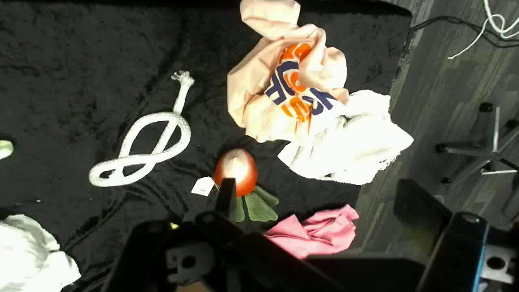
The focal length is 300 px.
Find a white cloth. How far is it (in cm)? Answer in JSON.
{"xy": [352, 150], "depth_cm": 54.9}
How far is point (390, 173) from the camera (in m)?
1.853
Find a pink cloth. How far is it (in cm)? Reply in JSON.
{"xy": [323, 236], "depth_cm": 68.2}
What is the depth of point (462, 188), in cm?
209.4
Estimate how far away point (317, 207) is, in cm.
68.9
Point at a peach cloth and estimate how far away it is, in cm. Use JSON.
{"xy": [271, 123], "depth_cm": 45.1}
